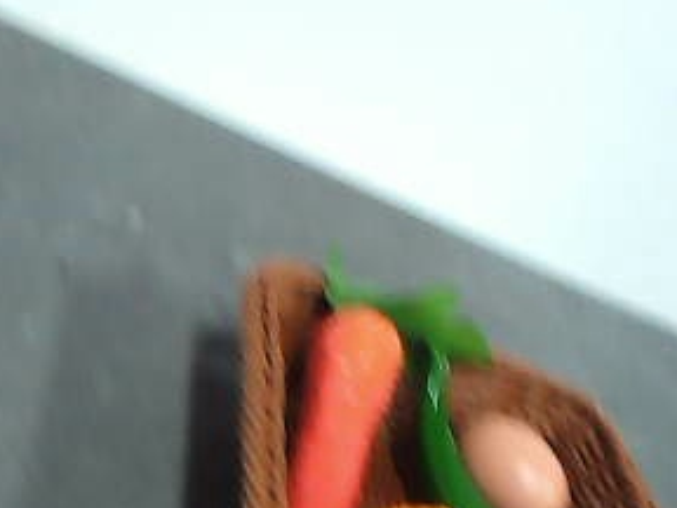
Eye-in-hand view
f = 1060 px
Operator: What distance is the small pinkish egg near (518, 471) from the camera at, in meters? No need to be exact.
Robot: 0.46 m
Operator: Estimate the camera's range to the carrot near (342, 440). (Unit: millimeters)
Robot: 401 mm
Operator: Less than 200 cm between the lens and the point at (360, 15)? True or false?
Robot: true
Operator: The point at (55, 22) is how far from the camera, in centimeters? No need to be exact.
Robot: 74 cm
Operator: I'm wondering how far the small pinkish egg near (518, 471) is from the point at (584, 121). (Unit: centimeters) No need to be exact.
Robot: 42 cm
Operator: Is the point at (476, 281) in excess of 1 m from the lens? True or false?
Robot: false
